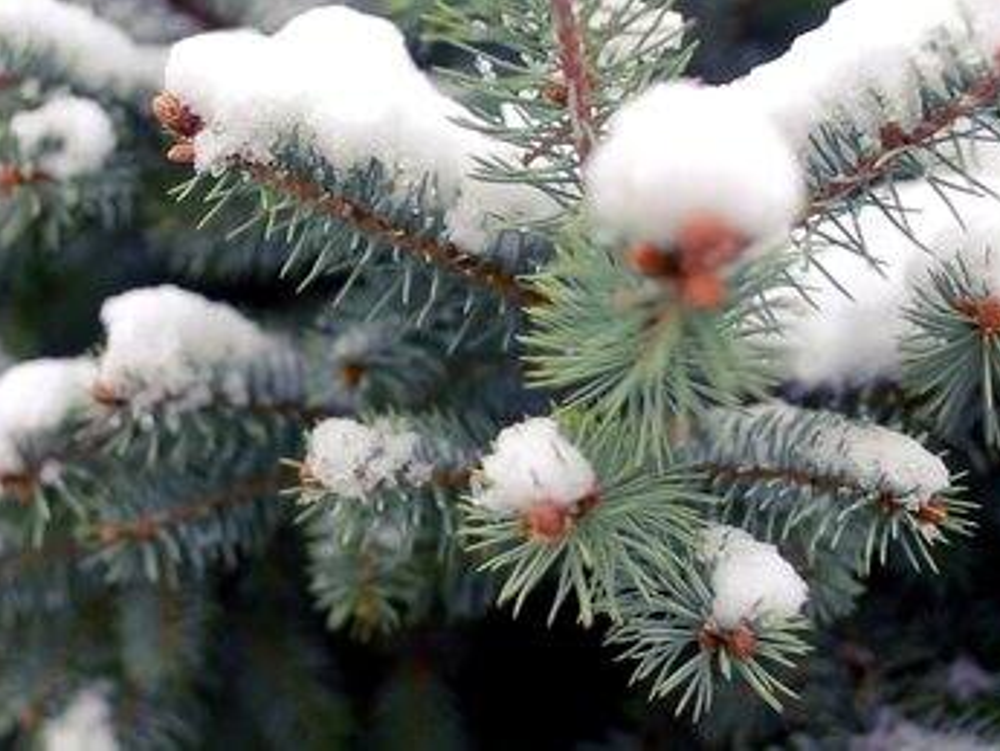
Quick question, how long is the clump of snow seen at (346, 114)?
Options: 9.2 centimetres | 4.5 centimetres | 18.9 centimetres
9.2 centimetres
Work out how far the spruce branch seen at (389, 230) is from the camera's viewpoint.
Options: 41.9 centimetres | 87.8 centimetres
41.9 centimetres
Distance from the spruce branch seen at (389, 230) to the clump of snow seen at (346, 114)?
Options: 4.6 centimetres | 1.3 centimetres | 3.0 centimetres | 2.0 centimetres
3.0 centimetres
